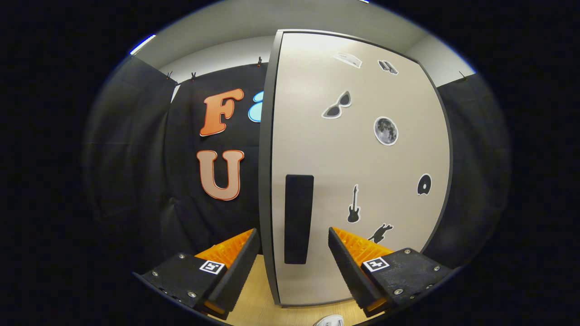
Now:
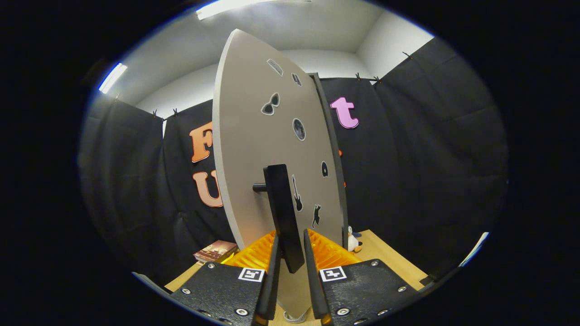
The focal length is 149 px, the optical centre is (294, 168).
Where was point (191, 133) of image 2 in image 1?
[207, 100]
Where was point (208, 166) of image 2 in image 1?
[220, 144]
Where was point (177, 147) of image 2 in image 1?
[185, 115]
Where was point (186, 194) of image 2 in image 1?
[183, 176]
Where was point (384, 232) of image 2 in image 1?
hidden
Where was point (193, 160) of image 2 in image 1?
[201, 133]
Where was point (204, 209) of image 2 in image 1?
[203, 198]
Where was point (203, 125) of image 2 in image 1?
[224, 92]
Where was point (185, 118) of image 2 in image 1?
[203, 83]
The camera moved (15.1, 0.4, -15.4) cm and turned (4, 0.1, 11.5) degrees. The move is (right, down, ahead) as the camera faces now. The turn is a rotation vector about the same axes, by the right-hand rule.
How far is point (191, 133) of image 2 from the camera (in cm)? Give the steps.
Match in image 1: (207, 100)
Lens distortion: too large to triangulate
Depth ≈ 83.8 cm
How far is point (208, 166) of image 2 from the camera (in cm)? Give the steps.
Match in image 1: (220, 144)
Lens distortion: too large to triangulate
Depth ≈ 84.1 cm
